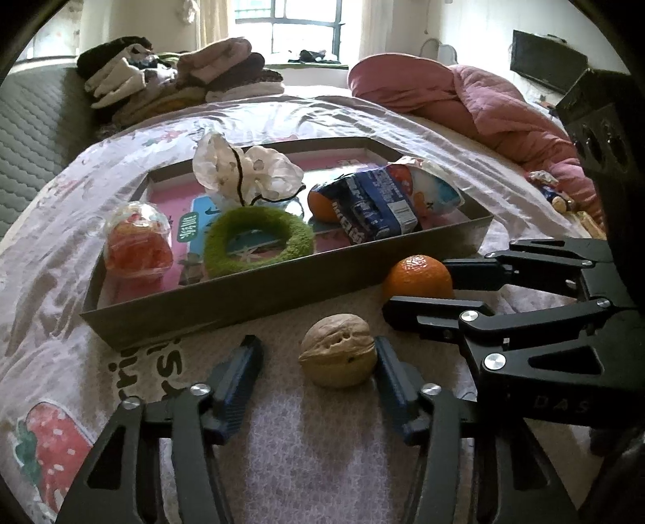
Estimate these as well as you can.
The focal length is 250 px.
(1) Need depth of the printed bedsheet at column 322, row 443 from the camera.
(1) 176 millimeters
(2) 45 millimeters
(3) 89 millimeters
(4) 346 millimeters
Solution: 3
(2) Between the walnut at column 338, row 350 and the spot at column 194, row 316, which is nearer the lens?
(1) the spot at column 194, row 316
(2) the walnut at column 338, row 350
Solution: 2
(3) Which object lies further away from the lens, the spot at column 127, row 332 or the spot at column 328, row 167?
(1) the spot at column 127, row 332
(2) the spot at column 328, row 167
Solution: 2
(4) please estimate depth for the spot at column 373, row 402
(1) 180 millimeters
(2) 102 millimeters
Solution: 2
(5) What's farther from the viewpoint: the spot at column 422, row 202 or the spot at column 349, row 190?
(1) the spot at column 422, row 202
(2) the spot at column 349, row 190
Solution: 1
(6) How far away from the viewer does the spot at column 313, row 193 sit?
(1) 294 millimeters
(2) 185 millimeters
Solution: 2
